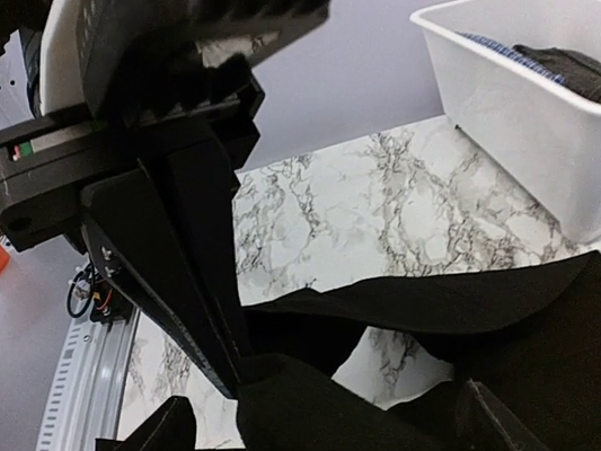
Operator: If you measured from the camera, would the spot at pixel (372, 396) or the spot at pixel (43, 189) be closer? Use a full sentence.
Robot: Of the spot at pixel (372, 396) and the spot at pixel (43, 189), nearest the camera position is the spot at pixel (43, 189).
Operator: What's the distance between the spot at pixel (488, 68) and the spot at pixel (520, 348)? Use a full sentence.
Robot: The spot at pixel (520, 348) lies at a distance from the spot at pixel (488, 68) of about 0.256m.
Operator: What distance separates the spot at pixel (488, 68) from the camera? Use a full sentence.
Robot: Relative to the camera, the spot at pixel (488, 68) sits at a depth of 0.320m.
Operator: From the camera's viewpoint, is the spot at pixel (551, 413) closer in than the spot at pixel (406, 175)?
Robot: yes
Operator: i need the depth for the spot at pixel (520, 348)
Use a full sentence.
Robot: The spot at pixel (520, 348) appears at a camera distance of 0.270m.
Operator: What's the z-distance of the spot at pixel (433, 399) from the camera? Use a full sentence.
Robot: In camera coordinates, the spot at pixel (433, 399) has a depth of 0.271m.
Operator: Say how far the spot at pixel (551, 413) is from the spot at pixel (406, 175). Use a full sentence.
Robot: The distance of the spot at pixel (551, 413) from the spot at pixel (406, 175) is about 0.329m.
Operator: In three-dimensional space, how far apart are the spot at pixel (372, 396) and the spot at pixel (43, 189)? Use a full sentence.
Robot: The distance of the spot at pixel (372, 396) from the spot at pixel (43, 189) is about 0.286m.
